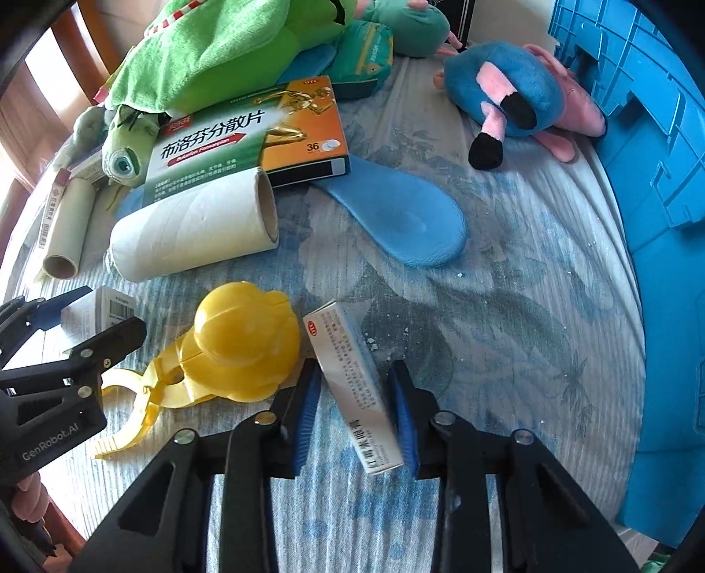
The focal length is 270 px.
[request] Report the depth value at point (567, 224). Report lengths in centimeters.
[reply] About 16.3 cm
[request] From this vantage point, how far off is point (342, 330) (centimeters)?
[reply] About 11.4 cm
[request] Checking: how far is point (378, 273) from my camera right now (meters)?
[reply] About 0.158 m
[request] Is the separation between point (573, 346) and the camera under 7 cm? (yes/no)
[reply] No
